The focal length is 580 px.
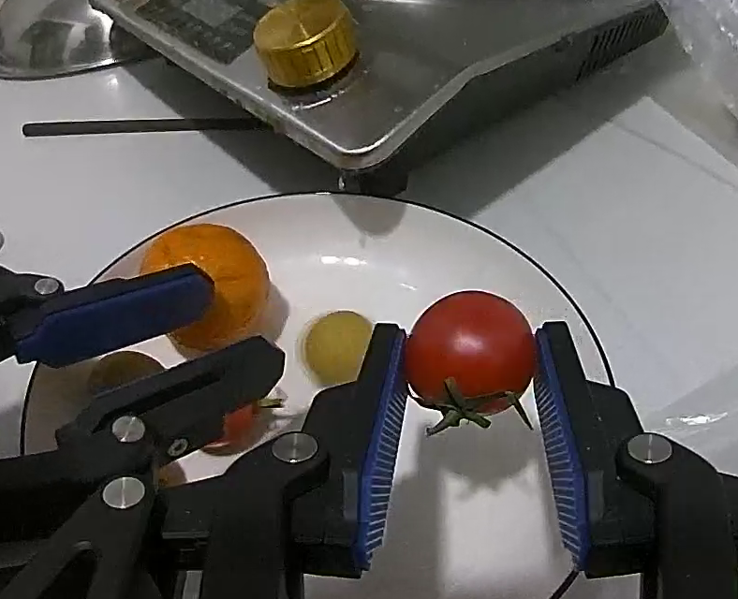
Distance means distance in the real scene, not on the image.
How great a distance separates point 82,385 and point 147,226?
110 mm

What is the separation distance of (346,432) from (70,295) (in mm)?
89

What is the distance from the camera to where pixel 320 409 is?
3.90 inches

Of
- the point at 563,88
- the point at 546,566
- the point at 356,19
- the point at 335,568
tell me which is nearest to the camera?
the point at 335,568

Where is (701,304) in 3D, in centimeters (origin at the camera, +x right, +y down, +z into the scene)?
(13.9, 0.7, 21.5)

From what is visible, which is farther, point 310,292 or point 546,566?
point 310,292

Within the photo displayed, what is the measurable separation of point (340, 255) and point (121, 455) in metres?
0.135

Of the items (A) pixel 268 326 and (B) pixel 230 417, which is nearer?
(B) pixel 230 417

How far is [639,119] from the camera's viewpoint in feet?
1.069

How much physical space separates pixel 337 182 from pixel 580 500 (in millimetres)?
229

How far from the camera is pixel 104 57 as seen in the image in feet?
1.346

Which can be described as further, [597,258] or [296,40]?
[597,258]

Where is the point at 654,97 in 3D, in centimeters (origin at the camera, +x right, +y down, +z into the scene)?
(19.7, -13.6, 34.6)

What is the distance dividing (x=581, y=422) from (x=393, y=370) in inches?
1.44

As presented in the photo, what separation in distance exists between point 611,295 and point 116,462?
0.640ft

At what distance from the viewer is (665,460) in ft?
0.247

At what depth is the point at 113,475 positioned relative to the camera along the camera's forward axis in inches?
3.88

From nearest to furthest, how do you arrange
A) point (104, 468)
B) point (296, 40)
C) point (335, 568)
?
point (335, 568), point (104, 468), point (296, 40)

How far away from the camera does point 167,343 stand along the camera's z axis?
200mm

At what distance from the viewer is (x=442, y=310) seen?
119mm

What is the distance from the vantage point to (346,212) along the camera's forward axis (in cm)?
22.4

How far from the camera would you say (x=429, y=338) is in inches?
4.61

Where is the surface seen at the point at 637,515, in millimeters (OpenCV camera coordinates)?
(36, 32, 71)
